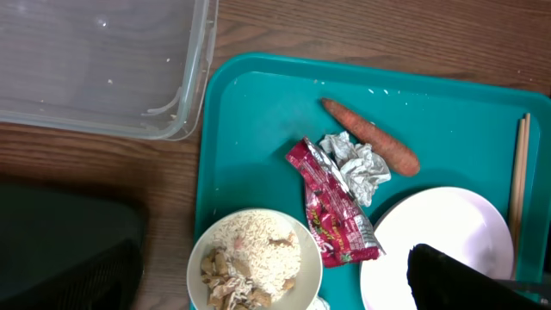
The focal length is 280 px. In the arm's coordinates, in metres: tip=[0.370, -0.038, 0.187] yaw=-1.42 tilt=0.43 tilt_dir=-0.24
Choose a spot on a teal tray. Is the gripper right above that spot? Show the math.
Teal tray: at (452, 119)
Spot straight below the gripper: (242, 178)
Offset right in the image ≈ 0.237 m
Offset up in the image ≈ 0.065 m
Image right, in the arm's axes = (cos(yaw), sin(yaw)) = (cos(-1.42), sin(-1.42)) = (0.150, -0.989)
Image up, in the arm's axes = (-sin(yaw), cos(yaw)) = (0.989, 0.150)
Move = offset right · image right + offset up · image up = 0.237 · (0.150, -0.989) + 0.065 · (0.989, 0.150) = (0.100, -0.225) m
Goal = tip + move = (0.370, -0.038) + (0.100, -0.225) = (0.470, -0.263) m
Length of the move = √(0.100² + (-0.225)²) = 0.246 m
Lined up (within 0.02 m)? 0.246 ≥ 0.02, so no
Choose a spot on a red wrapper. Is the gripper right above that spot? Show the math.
Red wrapper: at (341, 227)
Spot straight below the gripper: (242, 178)
Offset right in the image ≈ 0.091 m
Offset up in the image ≈ -0.044 m
Image right, in the arm's axes = (cos(yaw), sin(yaw)) = (cos(-1.42), sin(-1.42)) = (0.150, -0.989)
Image up, in the arm's axes = (-sin(yaw), cos(yaw)) = (0.989, 0.150)
Move = offset right · image right + offset up · image up = 0.091 · (0.150, -0.989) + (-0.044) · (0.989, 0.150) = (-0.030, -0.097) m
Goal = tip + move = (0.370, -0.038) + (-0.030, -0.097) = (0.340, -0.135) m
Length of the move = √((-0.030)² + (-0.097)²) = 0.102 m
Lined up (within 0.02 m)? 0.102 ≥ 0.02, so no
